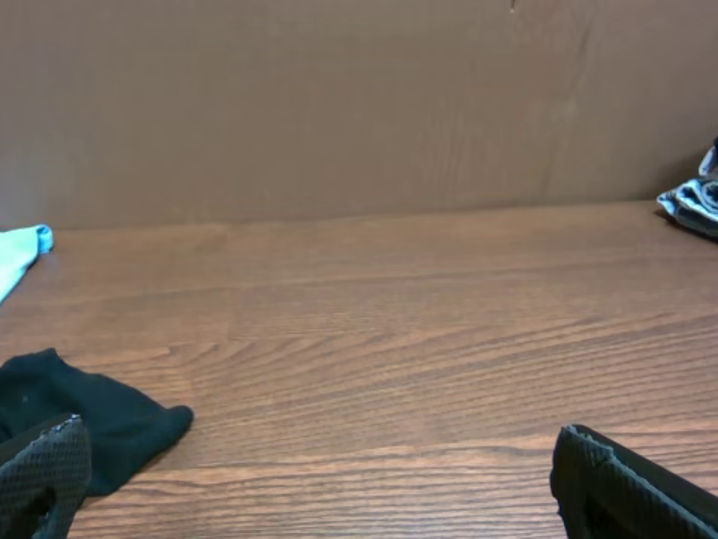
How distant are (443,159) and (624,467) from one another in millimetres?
564

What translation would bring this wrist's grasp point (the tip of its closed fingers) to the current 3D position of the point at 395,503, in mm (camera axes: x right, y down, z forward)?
(28, 97, 177)

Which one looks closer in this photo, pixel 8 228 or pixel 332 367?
pixel 332 367

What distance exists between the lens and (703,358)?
39.5 centimetres

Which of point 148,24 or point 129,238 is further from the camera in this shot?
point 129,238

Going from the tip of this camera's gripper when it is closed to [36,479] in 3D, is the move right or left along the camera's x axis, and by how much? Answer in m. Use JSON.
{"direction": "left", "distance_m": 0.045}

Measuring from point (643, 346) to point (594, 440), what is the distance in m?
0.37

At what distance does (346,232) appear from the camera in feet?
1.91

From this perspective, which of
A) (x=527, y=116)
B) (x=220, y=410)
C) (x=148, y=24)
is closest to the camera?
(x=220, y=410)

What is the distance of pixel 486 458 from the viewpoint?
0.991 feet

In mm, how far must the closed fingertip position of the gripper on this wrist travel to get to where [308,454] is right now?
220

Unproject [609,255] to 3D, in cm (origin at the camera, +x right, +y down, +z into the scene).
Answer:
(27.1, -1.5, 54.5)

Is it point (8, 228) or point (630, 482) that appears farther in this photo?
point (8, 228)

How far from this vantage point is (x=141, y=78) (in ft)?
1.62

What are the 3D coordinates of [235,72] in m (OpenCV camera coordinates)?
(-0.132, -0.210, 0.509)

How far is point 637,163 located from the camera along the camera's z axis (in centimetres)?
67.6

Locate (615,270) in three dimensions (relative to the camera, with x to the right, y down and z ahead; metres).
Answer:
(0.262, 0.001, 0.515)

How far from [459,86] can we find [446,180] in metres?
0.12

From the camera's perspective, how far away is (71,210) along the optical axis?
55.9cm

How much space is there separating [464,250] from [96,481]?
411 mm

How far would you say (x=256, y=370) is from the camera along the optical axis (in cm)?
36.3

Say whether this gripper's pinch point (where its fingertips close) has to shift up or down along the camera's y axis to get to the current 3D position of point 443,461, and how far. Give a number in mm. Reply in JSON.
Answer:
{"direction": "down", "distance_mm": 83}

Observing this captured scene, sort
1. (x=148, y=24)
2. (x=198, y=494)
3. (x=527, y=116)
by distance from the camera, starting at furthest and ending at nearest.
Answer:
(x=527, y=116) > (x=148, y=24) > (x=198, y=494)

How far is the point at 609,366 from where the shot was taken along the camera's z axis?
38.2cm

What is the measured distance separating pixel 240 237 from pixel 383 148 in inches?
7.93

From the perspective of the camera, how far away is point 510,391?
13.96 inches

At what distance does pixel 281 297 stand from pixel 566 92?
425 mm
